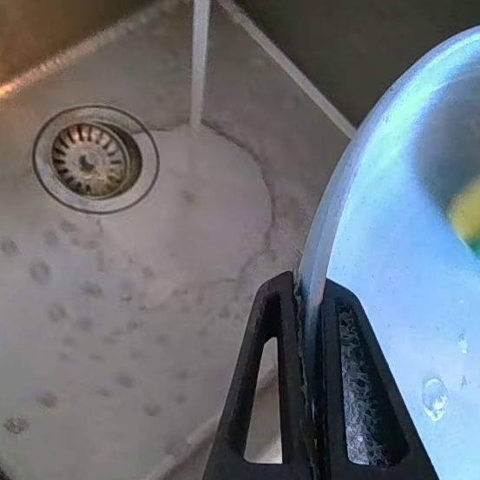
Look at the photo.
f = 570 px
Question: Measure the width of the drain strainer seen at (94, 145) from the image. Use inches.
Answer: 4.9

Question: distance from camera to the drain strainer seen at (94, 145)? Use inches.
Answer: 23.1

